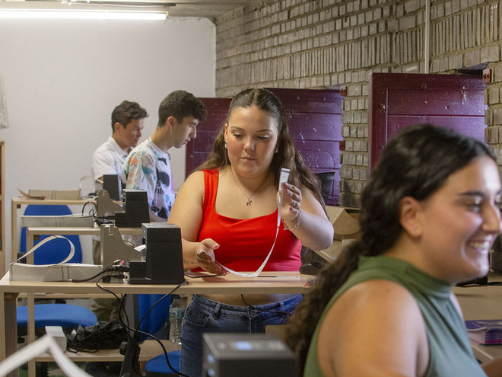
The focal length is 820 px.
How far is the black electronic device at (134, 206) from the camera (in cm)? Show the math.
Endpoints: (132, 189), (132, 227)
Actual span ≈ 19.9 cm
Span in the image = 227 - 189 = 38 px
Depth = focal length · actual span / span in the image = 820 · 19.9 / 38 = 429.4 cm
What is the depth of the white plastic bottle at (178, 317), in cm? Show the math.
Endpoints: (179, 296), (172, 342)
Actual span ≈ 26.3 cm
Span in the image = √((179 - 172)² + (342 - 296)²) = 47 px
Depth = focal length · actual span / span in the image = 820 · 26.3 / 47 = 458.9 cm
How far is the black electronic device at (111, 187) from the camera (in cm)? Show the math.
Endpoints: (112, 174), (113, 200)
Actual span ≈ 17.7 cm
Span in the image = √((113 - 112)² + (200 - 174)²) = 26 px
Depth = focal length · actual span / span in the image = 820 · 17.7 / 26 = 558.2 cm
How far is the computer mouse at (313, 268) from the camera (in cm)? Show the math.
Endpoints: (299, 267), (322, 268)
Actual span ≈ 8.4 cm
Span in the image = √((322 - 299)² + (268 - 267)²) = 23 px
Depth = focal length · actual span / span in the image = 820 · 8.4 / 23 = 299.5 cm
